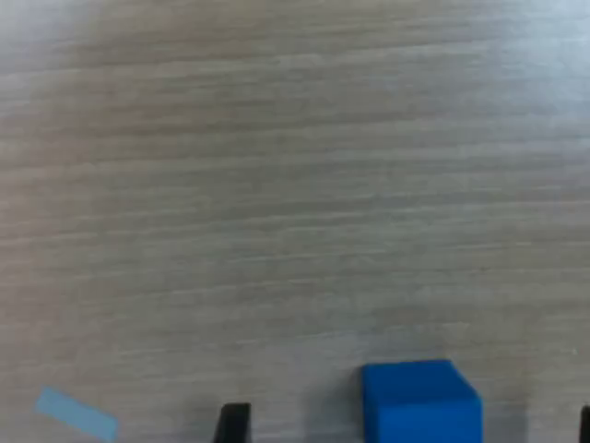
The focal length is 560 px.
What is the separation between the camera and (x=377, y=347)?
0.160m

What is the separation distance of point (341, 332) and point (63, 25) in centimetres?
10.9

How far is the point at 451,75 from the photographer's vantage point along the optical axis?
15.0cm

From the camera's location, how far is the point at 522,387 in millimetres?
164

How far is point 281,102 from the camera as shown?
0.487 ft

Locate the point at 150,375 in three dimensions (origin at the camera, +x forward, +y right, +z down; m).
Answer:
(0.157, -0.040, 0.042)

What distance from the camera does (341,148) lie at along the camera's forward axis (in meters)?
0.151

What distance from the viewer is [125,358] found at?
0.156 metres

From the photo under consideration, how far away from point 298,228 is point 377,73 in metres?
0.046

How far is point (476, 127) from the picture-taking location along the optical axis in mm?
152

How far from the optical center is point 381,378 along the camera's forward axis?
152 millimetres

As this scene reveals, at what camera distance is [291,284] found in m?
0.156

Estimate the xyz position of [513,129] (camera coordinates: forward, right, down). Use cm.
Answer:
(15.3, 5.9, -2.5)

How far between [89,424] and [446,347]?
0.102 meters

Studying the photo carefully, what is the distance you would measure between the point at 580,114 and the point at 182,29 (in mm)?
108

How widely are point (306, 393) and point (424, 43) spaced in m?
0.101

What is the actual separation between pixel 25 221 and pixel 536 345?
145 mm

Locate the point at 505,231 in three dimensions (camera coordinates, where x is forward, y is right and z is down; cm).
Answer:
(15.7, 5.9, 0.2)
